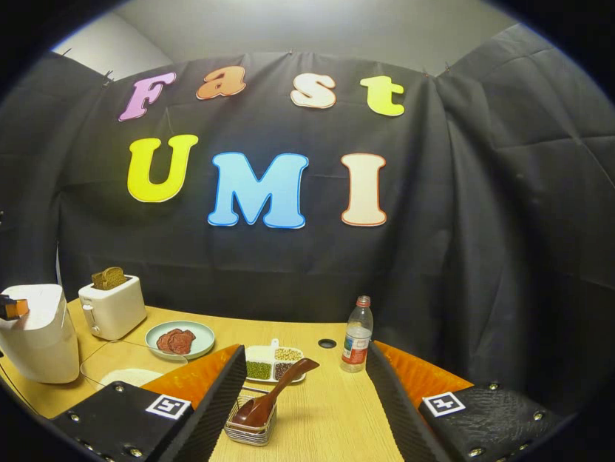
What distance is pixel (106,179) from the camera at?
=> The camera is 29.4 inches from pixel (106,179).
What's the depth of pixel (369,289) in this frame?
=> 33.6 inches or so.
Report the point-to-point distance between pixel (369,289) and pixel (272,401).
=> approx 25.4 inches
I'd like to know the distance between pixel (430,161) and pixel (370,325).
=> Just about 28.7 inches.
